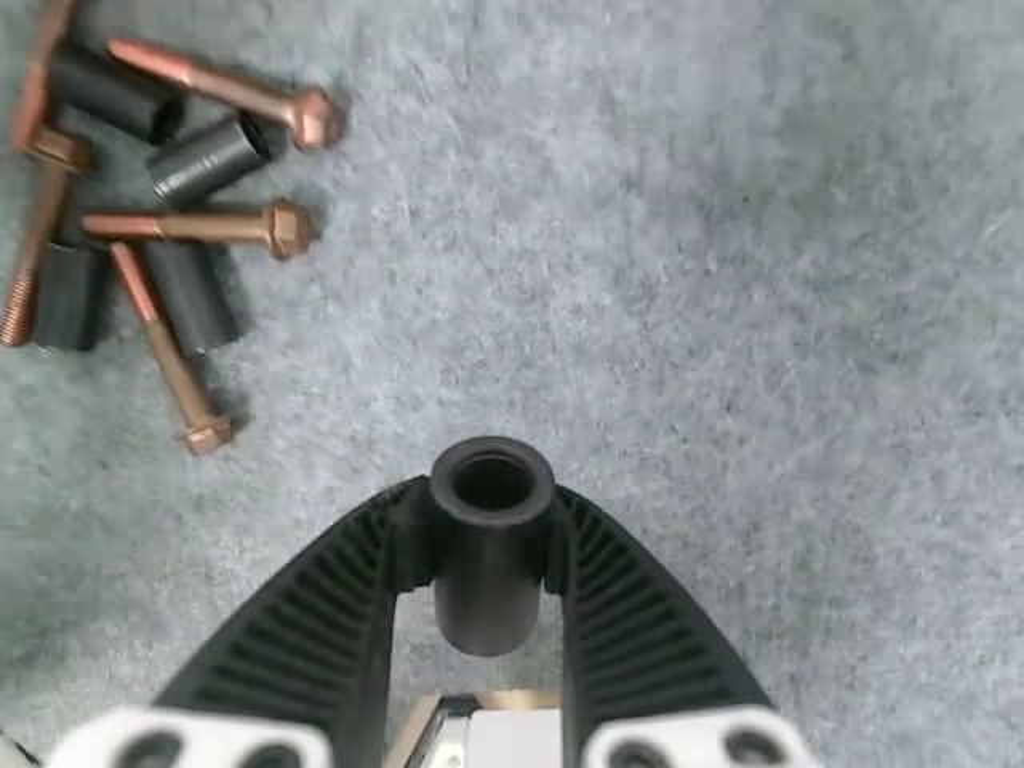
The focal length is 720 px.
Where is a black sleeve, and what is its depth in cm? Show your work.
Location: (485, 599)
Endpoints: (441, 548), (551, 545)
Apparent span = √((551 - 441)² + (548 - 545)²) = 110 px
Physical span ≈ 1.8 cm
Distance from the camera = focal length · physical span / apparent span = 720 · 1.8 / 110 = 11.8 cm
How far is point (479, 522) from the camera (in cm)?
11.2
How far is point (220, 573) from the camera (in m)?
0.27
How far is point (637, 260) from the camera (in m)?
0.24
